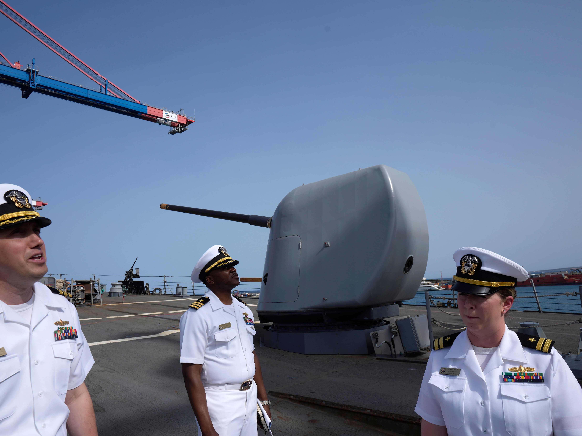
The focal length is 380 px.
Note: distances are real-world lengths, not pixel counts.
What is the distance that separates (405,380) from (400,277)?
1.84 metres

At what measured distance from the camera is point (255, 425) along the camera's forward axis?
2311 mm

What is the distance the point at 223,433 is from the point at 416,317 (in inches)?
193

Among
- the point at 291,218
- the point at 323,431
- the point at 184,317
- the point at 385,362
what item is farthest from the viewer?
the point at 291,218

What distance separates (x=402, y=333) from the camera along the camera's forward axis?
609 centimetres

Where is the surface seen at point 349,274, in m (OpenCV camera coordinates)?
(0.90, 0.87, 5.95)

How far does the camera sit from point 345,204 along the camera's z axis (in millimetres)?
6188

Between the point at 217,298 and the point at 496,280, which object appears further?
the point at 217,298

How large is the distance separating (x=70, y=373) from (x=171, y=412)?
2.62 metres

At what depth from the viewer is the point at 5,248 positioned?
55.4 inches

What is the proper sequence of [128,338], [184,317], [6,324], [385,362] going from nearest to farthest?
[6,324], [184,317], [385,362], [128,338]

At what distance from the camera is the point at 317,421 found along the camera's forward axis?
357 cm

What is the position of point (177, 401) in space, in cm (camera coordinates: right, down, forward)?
(-124, 200, 417)

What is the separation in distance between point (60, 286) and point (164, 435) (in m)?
14.5

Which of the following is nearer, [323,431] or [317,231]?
[323,431]

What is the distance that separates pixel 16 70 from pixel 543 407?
29.9 metres

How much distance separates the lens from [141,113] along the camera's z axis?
1152 inches

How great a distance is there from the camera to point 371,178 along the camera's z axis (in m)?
6.02

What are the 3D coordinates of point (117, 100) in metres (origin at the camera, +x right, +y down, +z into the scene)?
(-12.81, -8.64, 28.16)

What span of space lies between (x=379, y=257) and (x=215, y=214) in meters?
4.48

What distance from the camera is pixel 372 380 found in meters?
4.62

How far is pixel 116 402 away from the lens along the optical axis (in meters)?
4.21

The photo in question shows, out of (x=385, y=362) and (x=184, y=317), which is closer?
(x=184, y=317)
